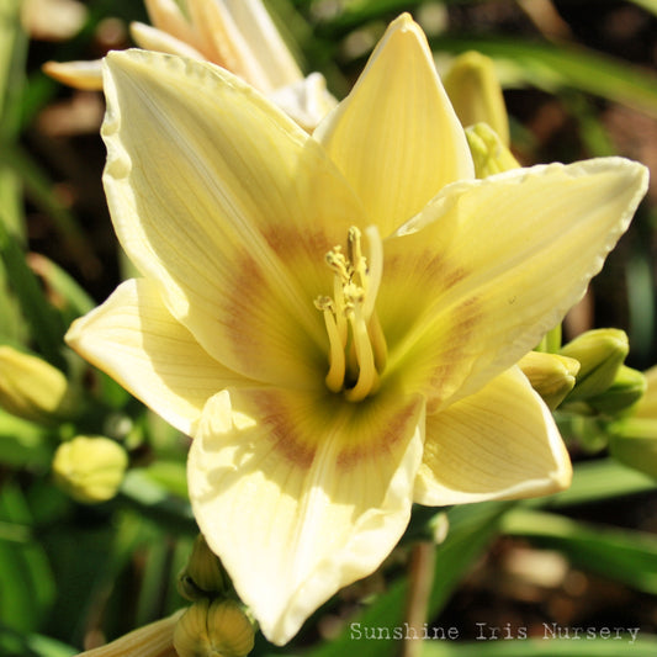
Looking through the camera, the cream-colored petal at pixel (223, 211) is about 26.1cm away.
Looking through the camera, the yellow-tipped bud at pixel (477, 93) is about 29.3cm away.
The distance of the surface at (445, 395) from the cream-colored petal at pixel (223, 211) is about 6.1cm.
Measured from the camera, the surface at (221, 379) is 26.0cm away.
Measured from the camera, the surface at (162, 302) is 25.4cm away.
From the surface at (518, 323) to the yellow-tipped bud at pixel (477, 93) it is 7.7cm.
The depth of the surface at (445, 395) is 24.7cm.
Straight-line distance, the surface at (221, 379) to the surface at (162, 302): 2.1cm.
